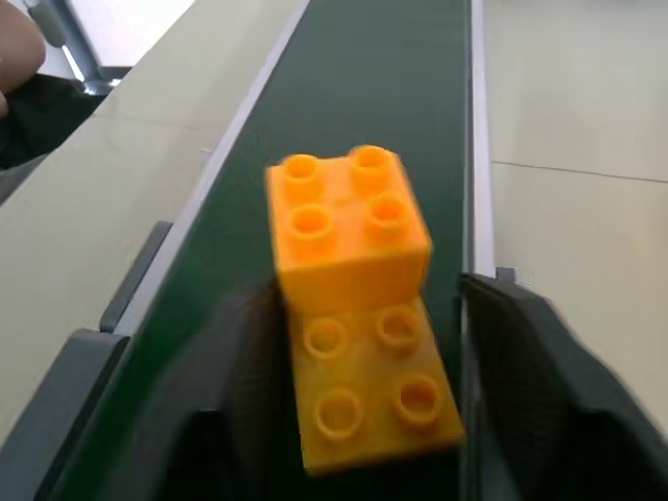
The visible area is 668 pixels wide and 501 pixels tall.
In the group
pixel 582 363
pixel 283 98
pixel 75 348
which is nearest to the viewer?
pixel 582 363

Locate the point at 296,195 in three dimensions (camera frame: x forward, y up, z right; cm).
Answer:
(9.8, 1.4, -0.9)

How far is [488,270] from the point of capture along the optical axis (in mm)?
107

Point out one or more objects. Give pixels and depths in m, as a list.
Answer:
- block (355, 303): 0.093 m

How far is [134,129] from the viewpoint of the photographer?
283 millimetres

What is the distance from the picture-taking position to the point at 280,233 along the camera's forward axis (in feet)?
0.30

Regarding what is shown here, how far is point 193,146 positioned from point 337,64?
13.1 centimetres

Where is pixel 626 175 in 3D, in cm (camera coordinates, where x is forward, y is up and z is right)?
(23.7, 4.5, 17.1)

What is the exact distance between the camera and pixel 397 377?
8.5cm

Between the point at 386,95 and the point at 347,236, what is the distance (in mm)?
95

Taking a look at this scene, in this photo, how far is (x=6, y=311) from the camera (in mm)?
196

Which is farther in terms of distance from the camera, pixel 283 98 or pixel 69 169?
pixel 69 169

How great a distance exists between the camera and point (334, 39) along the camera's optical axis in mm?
193

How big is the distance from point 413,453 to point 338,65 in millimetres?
157

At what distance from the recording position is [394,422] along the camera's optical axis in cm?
7.9

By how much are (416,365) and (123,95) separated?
0.32m

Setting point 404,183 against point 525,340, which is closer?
point 525,340

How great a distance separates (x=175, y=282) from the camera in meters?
0.11
